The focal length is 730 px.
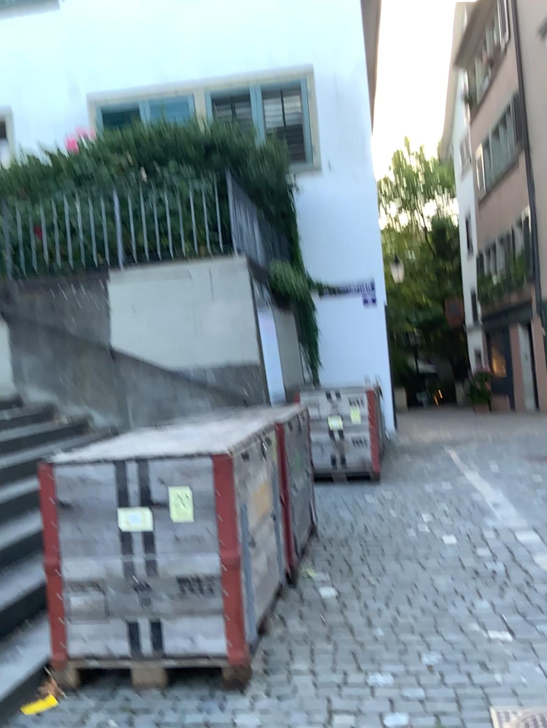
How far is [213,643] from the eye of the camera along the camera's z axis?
2.86 m

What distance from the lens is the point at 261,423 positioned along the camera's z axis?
12.3ft

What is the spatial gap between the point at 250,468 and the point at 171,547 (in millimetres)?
710

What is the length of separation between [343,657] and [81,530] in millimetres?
1194

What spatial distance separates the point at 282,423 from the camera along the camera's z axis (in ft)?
13.5

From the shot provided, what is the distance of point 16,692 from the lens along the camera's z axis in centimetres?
281

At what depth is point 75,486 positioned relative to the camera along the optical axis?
2.94m

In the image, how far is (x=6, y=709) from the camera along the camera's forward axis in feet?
8.83

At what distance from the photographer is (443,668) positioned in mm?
2835

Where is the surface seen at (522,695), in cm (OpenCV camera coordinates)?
(89, 118, 259)

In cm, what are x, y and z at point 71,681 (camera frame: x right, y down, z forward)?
(-81, 128, 292)

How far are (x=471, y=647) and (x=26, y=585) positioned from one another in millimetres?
2111

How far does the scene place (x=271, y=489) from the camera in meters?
3.81

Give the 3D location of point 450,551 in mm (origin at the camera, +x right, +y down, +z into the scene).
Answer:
(1050, 1112, 4328)

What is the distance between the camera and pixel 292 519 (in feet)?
14.0
